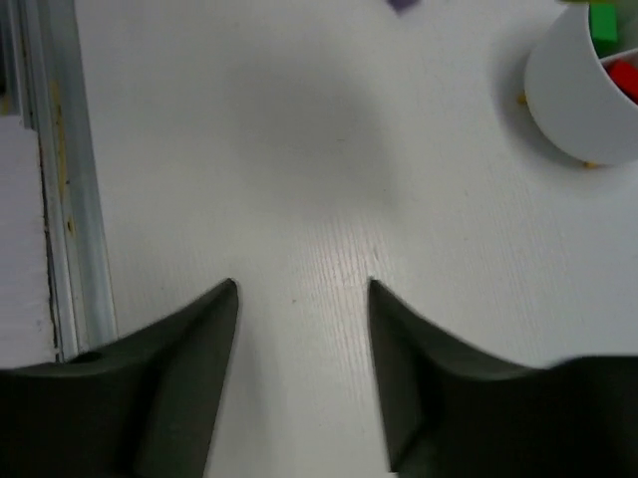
After exchanging the two side halves of this picture, would the right half contain the green lego at <603, 20>? Answer: No
If every pixel's x were replaced by width minus x, which side would the red lego at <623, 72> land on, left or right? Answer: Left
